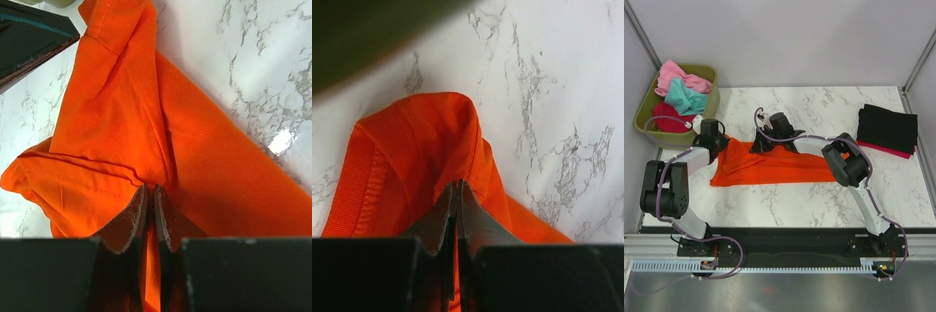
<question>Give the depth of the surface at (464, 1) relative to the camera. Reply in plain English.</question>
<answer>The estimated depth of the surface at (464, 1) from the camera is 7.5 inches.</answer>
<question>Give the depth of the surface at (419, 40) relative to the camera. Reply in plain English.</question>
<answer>The estimated depth of the surface at (419, 40) from the camera is 7.0 inches.</answer>
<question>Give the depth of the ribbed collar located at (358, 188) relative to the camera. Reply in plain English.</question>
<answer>The estimated depth of the ribbed collar located at (358, 188) from the camera is 6.5 inches.</answer>
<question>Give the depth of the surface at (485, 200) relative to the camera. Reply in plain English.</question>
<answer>The estimated depth of the surface at (485, 200) from the camera is 7.2 inches.</answer>
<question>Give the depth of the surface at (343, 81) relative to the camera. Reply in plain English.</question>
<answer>The estimated depth of the surface at (343, 81) from the camera is 6.3 inches.</answer>
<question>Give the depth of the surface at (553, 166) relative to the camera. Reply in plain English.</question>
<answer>The estimated depth of the surface at (553, 166) from the camera is 9.7 inches.</answer>
